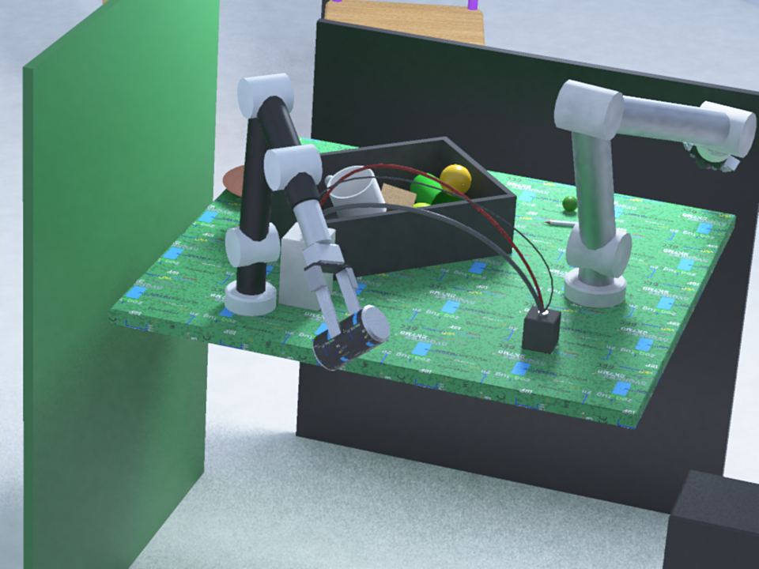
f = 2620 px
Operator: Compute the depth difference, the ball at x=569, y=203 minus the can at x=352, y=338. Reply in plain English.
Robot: By about 2.8ft.
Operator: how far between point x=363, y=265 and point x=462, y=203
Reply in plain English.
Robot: I'd say 0.7ft.
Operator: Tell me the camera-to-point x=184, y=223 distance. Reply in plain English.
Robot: It's roughly 17.8ft from the lens.
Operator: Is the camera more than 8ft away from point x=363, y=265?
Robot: Yes
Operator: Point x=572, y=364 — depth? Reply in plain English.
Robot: 15.0ft from the camera.
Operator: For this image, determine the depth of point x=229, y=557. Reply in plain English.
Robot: 18.2ft or so.
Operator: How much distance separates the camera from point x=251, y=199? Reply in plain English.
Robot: Roughly 15.0ft.
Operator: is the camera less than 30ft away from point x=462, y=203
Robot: Yes
